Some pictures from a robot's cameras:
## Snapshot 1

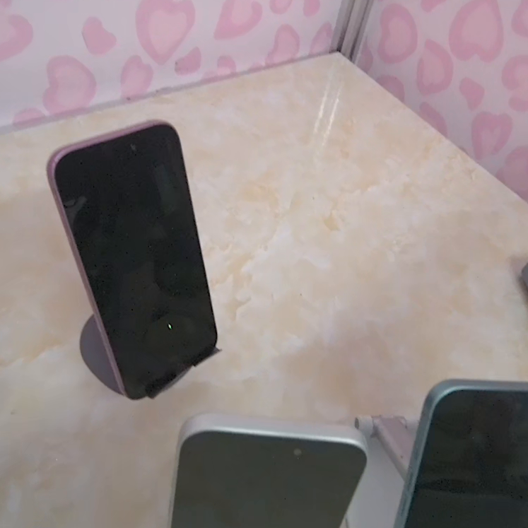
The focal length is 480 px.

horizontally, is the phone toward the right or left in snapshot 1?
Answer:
left
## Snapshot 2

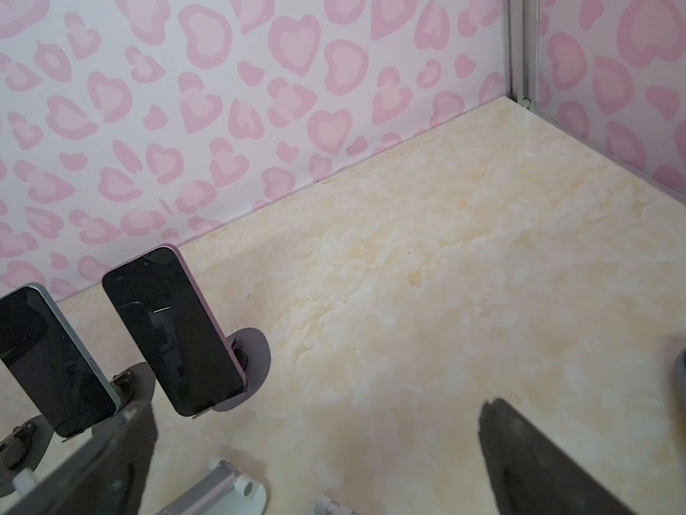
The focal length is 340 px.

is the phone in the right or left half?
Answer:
left
